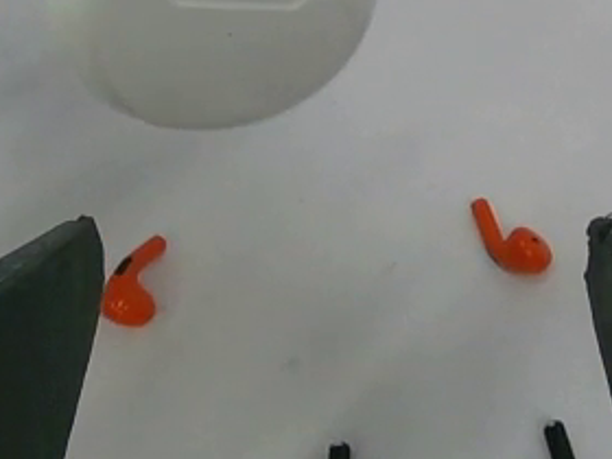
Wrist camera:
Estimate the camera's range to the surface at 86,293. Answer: Somewhere near 5.6 in.
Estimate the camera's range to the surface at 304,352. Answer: Somewhere near 10.0 in.
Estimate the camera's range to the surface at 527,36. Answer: Somewhere near 13.0 in.
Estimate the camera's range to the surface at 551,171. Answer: Somewhere near 11.5 in.
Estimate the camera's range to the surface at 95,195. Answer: Somewhere near 11.3 in.
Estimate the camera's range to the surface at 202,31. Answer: Somewhere near 4.5 in.
